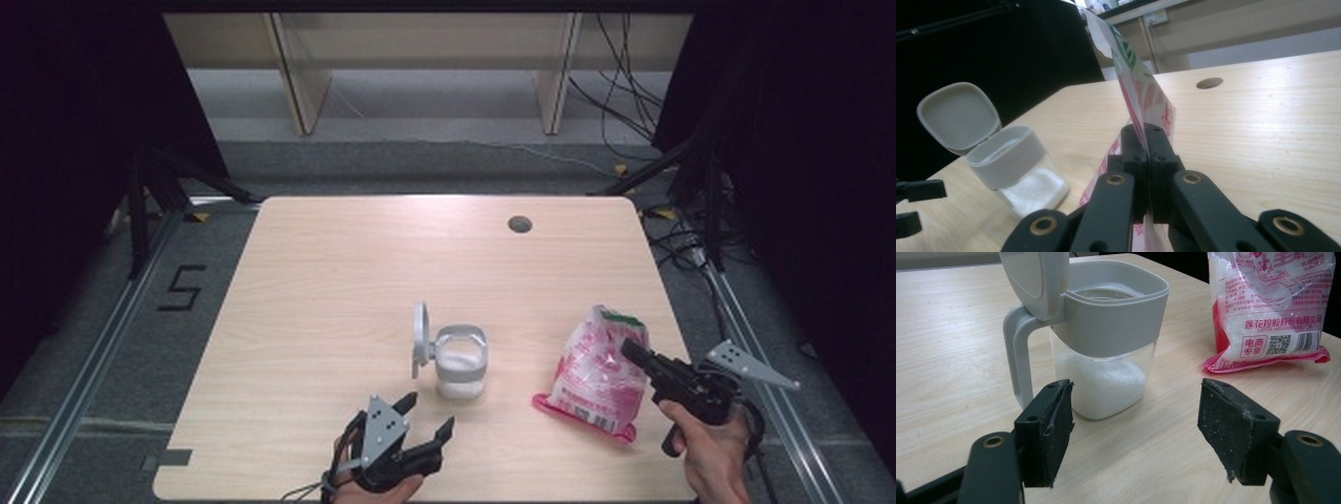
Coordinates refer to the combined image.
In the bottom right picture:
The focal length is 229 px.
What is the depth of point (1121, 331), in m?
0.14
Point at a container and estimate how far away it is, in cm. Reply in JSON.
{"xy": [1106, 337], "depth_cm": 14.0}
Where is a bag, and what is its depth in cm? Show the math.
Position in the image: (1269, 307)
Edges: (1213, 312), (1324, 312)
Apparent size = 1324 - 1213 = 111 px
Physical size ≈ 12.2 cm
Depth = focal length × physical size / apparent size = 229 × 12.2 / 111 = 25.2 cm
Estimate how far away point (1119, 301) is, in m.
0.13
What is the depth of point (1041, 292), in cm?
10.5
